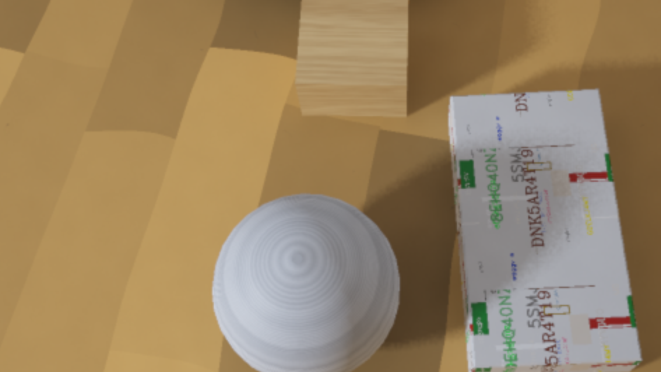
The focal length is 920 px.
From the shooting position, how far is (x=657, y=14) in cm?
42.5

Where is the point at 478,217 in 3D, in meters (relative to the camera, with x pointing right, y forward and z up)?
(0.059, 0.369, -0.013)

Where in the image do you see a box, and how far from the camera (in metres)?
[540,237], 0.364 metres

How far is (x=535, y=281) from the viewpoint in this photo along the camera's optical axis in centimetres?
35.7

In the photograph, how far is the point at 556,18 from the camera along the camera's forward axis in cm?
42.8

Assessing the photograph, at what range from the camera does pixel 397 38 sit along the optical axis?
39.5cm

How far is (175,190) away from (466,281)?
0.135m

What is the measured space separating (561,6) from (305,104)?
132 millimetres

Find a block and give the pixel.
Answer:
(352,56)

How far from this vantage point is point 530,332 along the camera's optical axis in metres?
0.350

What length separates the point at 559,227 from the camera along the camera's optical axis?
36.5 centimetres

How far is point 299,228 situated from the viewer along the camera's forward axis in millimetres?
326

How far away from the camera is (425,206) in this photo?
1.305 feet

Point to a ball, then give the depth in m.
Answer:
[306,288], 0.317 m

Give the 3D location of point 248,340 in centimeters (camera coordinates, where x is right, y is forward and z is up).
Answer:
(-2.9, 32.8, -5.4)

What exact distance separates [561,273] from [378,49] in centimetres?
12.1
